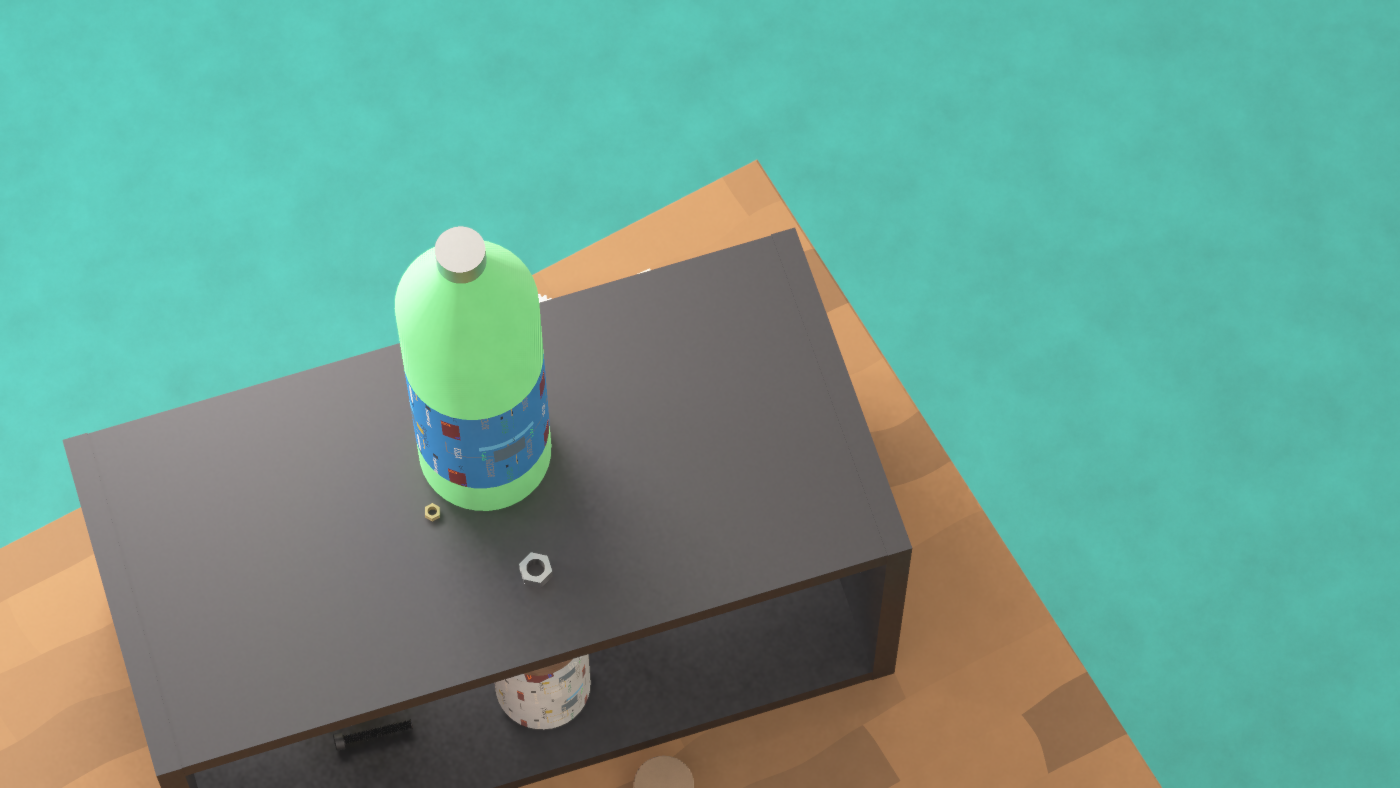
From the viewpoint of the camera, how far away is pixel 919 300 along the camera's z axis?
3.726 m

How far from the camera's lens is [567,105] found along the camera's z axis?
149.81 inches

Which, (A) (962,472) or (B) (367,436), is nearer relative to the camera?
(B) (367,436)

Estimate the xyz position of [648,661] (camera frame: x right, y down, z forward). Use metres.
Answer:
(-0.037, 0.190, 2.834)

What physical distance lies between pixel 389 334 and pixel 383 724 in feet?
3.095

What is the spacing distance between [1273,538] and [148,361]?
3.439 ft

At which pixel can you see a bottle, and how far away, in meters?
(475,371), 2.417 meters

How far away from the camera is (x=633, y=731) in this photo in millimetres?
2814

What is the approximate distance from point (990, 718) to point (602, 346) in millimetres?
411

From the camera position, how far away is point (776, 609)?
9.349 ft

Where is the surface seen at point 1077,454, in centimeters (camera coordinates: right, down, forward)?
(34.7, 5.6, 366.5)

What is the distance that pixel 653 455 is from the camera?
2.644 meters

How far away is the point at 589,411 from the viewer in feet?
8.716

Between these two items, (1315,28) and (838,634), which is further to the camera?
(1315,28)

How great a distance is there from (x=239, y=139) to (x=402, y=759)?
112.7 centimetres

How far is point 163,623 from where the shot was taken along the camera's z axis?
2.597m

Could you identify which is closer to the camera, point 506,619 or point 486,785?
point 506,619

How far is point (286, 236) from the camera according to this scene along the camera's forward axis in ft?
12.304
